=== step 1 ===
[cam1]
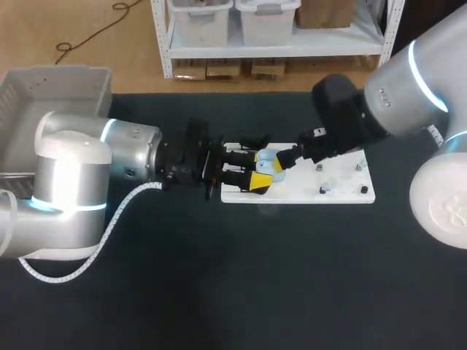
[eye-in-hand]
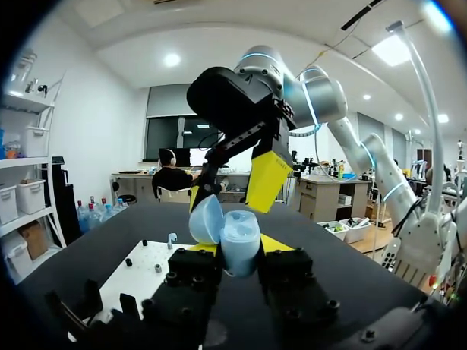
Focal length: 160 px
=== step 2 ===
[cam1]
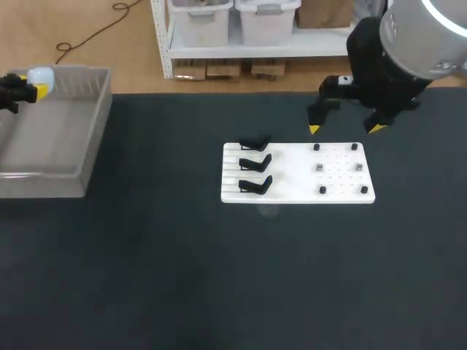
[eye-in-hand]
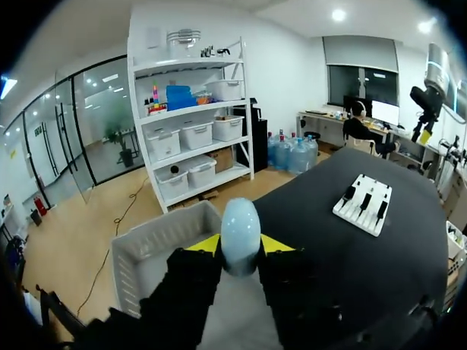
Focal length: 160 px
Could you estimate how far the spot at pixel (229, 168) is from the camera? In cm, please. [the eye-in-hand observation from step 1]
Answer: 266.0
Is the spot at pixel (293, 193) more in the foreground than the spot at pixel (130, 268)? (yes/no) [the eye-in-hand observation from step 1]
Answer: no
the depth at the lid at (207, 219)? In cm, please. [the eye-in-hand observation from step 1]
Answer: 10.0
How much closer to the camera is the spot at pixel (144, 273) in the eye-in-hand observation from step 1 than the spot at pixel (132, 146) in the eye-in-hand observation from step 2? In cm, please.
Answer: 225.4
